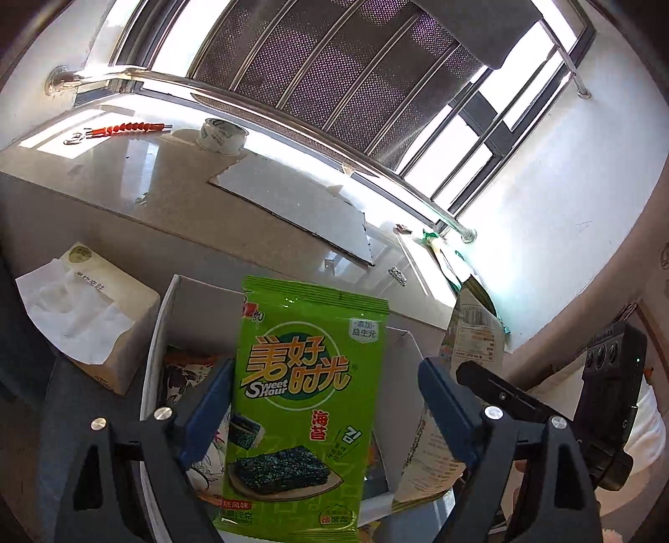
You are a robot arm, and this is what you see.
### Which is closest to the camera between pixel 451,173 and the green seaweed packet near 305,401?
The green seaweed packet near 305,401.

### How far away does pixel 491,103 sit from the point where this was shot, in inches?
Around 19.7 in.

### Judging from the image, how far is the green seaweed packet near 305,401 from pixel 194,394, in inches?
Around 1.8 in.

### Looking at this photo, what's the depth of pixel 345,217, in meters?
Around 0.468 m.

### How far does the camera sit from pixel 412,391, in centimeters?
Around 29.6 cm.

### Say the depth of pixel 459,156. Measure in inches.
Around 24.5 in.

